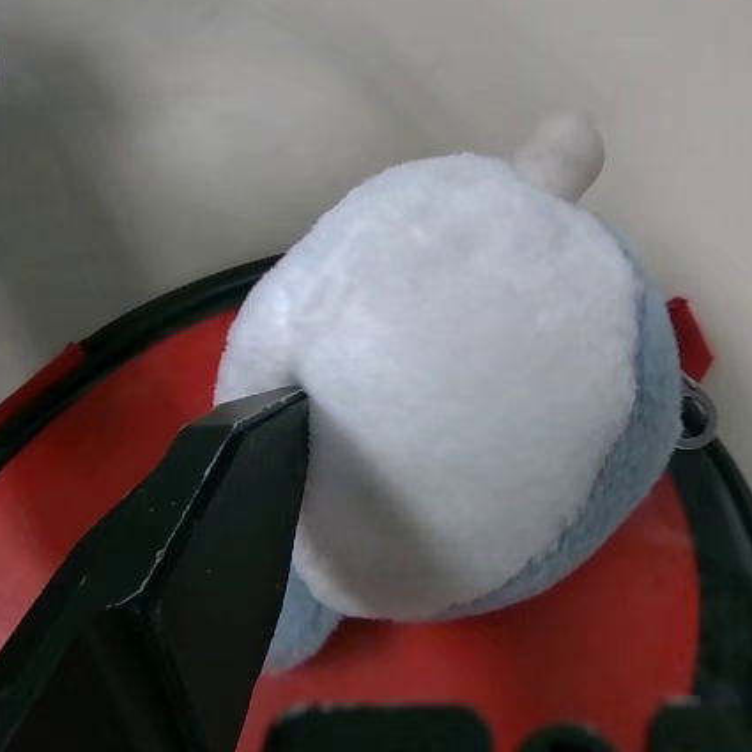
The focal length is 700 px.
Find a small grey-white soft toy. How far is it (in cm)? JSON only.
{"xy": [476, 337], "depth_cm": 9.3}
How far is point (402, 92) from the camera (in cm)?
22.0
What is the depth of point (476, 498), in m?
0.093
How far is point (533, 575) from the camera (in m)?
0.104
